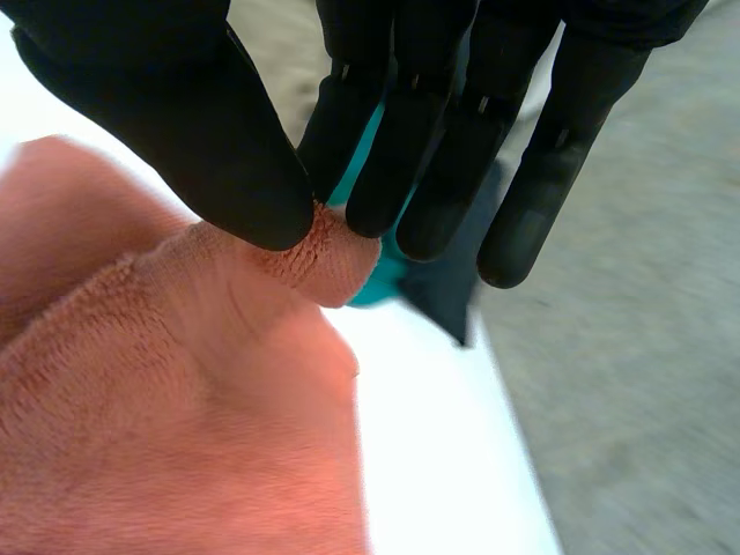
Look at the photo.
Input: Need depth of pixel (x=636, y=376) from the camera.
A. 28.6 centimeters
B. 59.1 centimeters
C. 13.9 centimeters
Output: B
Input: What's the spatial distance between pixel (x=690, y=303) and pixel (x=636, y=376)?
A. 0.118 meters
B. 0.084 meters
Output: A
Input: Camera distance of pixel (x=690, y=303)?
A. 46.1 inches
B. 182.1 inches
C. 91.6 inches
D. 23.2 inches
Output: D
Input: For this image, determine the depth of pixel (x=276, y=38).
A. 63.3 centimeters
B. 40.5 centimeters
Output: B
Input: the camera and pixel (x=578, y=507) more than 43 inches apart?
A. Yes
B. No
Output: B
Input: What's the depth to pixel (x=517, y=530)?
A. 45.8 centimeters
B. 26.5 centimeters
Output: A
